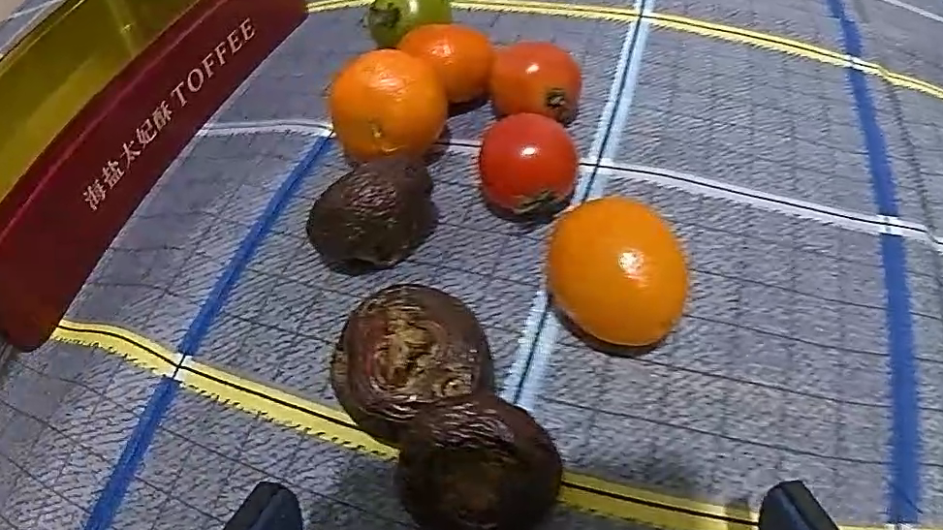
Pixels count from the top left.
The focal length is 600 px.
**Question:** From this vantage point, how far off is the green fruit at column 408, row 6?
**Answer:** Estimated at 8.5 inches.

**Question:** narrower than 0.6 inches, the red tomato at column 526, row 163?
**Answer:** No.

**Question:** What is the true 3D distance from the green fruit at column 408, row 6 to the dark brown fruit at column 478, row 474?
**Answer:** About 7.6 inches, straight-line.

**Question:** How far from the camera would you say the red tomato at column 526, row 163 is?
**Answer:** 6.6 inches.

